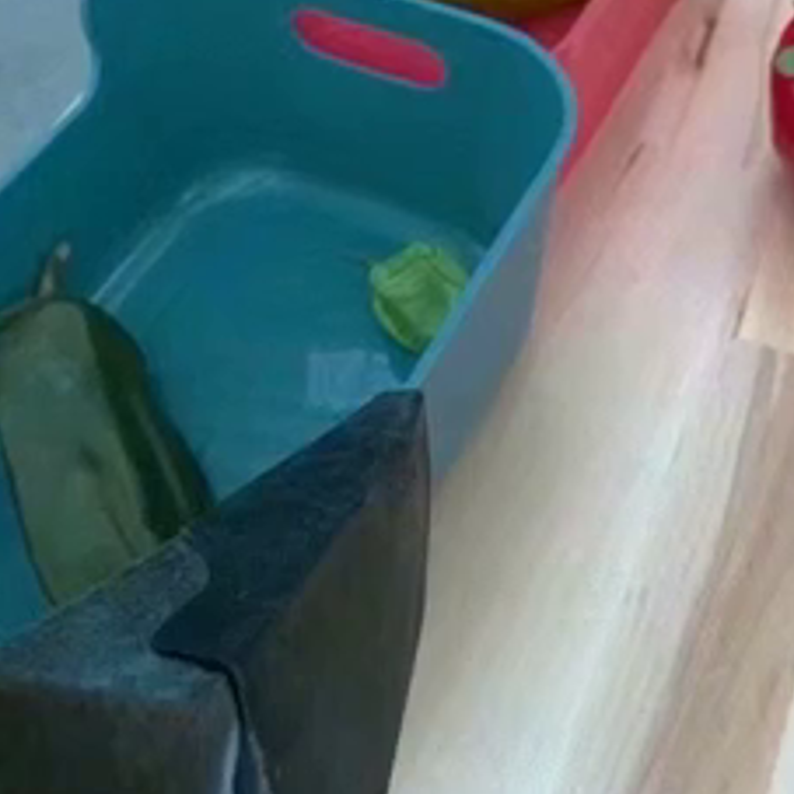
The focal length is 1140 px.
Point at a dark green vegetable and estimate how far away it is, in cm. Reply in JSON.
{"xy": [103, 473], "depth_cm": 25.7}
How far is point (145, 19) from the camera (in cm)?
30.9
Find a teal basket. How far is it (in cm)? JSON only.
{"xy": [253, 159], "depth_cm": 34.4}
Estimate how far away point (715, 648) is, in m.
0.261
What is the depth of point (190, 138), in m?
0.335
